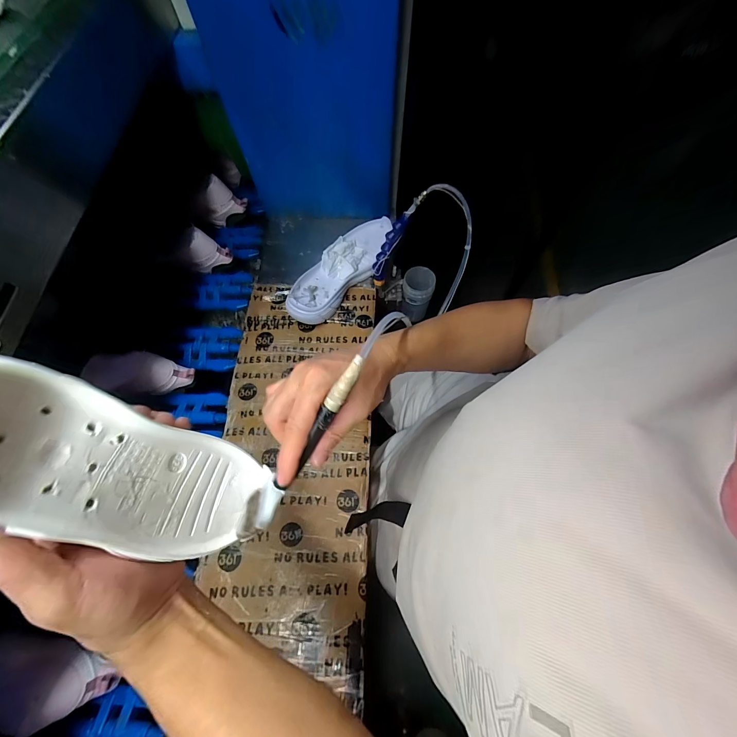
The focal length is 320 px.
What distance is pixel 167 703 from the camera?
207mm

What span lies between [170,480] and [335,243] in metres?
0.534

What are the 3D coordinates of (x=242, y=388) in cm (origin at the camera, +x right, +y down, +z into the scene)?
(-22.3, 3.5, 56.4)

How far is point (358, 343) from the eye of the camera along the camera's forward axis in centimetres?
60.1

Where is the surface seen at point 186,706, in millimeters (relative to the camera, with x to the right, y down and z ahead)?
(-118, 219, 207)

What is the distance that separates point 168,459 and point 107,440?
0.043 m

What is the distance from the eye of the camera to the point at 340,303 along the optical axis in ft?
2.037

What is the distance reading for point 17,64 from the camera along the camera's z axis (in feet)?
0.935

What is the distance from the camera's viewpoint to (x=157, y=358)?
0.545 metres

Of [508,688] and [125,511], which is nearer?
[508,688]

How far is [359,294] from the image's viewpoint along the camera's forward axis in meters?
0.645

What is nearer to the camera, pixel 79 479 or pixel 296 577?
pixel 79 479

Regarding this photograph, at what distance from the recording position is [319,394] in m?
0.259

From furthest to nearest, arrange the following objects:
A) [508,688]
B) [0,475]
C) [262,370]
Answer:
1. [262,370]
2. [0,475]
3. [508,688]

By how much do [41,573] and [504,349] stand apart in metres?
0.410

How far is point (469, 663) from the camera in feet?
0.534

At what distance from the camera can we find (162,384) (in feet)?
1.814

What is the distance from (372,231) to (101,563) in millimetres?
657

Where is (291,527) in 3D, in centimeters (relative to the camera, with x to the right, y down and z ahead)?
(-11.5, 23.6, 47.3)

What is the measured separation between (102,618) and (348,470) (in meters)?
0.343

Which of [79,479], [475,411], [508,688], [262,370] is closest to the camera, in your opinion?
[508,688]

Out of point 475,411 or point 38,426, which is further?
point 475,411

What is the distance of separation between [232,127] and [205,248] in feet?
0.721
